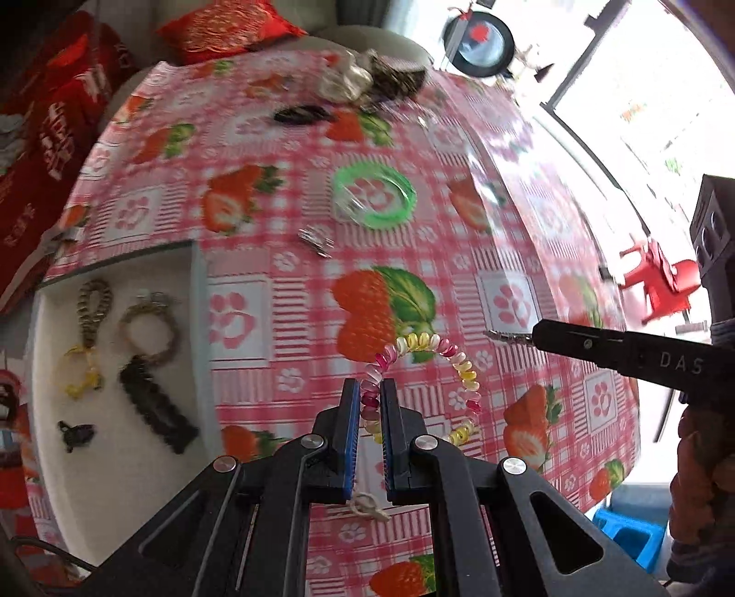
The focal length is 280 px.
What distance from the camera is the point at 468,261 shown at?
0.258 meters

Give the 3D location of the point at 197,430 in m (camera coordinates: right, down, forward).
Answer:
(-0.123, 0.083, 0.162)

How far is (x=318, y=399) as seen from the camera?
0.193 m

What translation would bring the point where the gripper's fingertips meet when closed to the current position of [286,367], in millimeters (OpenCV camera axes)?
(-60, 4, 65)

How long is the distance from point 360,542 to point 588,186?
234.8 centimetres

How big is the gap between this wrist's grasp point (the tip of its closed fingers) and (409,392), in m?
0.086

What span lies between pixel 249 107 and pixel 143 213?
202 mm

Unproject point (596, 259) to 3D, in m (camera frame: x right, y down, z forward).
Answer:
(0.338, -0.082, 0.320)

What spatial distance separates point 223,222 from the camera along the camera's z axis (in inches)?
8.71

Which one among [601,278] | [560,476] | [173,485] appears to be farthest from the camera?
[601,278]

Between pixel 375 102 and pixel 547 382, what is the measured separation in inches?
15.97

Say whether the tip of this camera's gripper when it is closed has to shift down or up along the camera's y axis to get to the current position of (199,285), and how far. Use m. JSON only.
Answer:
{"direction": "up", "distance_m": 0.055}

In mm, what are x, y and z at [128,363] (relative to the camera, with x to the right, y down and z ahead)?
(-187, 38, 158)

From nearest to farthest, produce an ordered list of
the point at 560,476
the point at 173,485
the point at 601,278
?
the point at 173,485
the point at 560,476
the point at 601,278

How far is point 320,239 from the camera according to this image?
9.21 inches

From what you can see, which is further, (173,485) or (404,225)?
(404,225)

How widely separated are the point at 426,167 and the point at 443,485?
318 millimetres

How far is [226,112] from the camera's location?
0.273 metres

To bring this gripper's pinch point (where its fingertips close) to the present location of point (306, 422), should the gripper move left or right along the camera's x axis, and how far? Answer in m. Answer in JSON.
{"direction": "left", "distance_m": 0.045}

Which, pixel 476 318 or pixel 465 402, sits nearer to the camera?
pixel 465 402

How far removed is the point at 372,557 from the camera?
6.25 inches

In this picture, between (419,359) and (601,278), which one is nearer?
(419,359)

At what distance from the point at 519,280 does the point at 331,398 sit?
217mm

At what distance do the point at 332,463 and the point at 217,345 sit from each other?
155mm

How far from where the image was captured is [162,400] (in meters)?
0.157

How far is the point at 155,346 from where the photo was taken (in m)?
0.172

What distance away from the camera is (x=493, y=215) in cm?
28.6
